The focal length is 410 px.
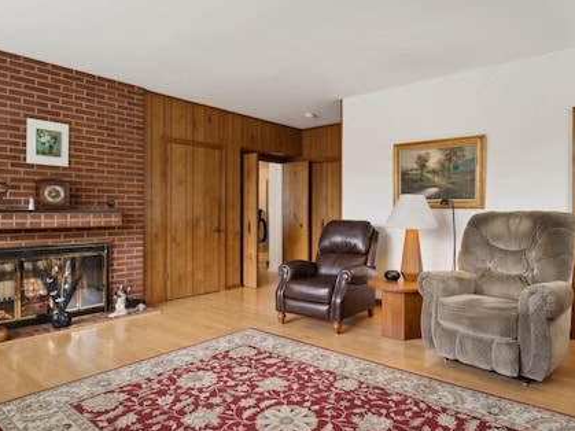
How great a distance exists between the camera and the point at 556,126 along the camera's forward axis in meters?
3.20

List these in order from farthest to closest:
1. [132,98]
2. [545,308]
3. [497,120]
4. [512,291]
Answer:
[132,98]
[497,120]
[512,291]
[545,308]

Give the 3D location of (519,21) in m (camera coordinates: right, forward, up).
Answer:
(1.65, 2.71, 1.39)

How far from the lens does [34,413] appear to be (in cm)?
226

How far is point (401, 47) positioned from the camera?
10.8ft

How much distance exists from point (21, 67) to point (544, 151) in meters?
4.68

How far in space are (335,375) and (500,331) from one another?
106 centimetres

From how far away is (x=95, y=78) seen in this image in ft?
14.7

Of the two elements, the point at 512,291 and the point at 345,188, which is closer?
the point at 512,291

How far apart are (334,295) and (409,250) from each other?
0.79 metres

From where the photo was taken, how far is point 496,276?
9.33 ft

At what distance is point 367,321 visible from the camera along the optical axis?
390 centimetres

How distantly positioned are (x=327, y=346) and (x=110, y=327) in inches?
81.2

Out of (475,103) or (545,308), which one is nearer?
(545,308)

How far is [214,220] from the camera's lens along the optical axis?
218 inches

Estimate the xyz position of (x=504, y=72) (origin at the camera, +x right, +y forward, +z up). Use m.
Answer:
(2.00, 3.51, 1.32)

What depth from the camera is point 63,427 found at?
2.10 metres

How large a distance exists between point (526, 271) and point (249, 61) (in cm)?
295

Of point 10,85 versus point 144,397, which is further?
point 10,85

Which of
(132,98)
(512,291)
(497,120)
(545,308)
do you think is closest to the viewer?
(545,308)

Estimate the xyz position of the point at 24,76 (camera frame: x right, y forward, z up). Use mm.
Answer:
(-2308, 4025, 1240)

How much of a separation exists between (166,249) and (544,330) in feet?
13.4

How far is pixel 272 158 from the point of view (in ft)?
21.8
